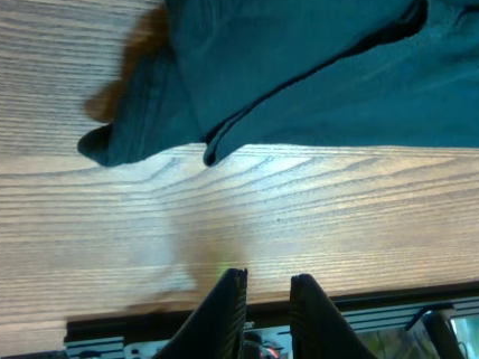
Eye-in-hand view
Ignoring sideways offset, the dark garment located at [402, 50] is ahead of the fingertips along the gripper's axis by 13.6 cm.
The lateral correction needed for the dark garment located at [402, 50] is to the right.
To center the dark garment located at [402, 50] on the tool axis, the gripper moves 7.3 cm right and 3.8 cm up.
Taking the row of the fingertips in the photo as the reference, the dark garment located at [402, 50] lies above it.
